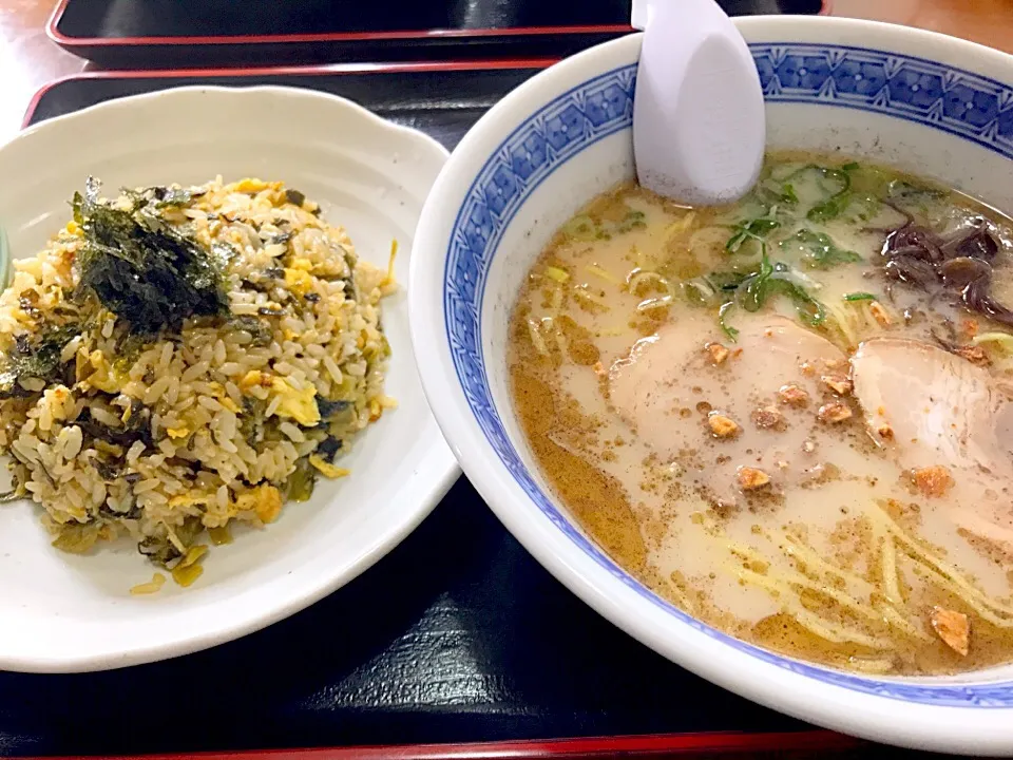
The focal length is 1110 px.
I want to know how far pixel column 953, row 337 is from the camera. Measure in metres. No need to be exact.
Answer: Around 0.33 metres.
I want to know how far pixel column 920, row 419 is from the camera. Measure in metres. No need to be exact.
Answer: Around 0.31 metres.
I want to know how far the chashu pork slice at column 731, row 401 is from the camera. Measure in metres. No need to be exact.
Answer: Around 0.32 metres.
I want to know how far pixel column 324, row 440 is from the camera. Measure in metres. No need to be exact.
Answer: Around 0.39 metres.
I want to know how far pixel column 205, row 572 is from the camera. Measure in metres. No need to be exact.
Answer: Around 0.35 metres.
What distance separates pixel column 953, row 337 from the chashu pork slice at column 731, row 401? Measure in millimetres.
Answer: About 73 millimetres apart.
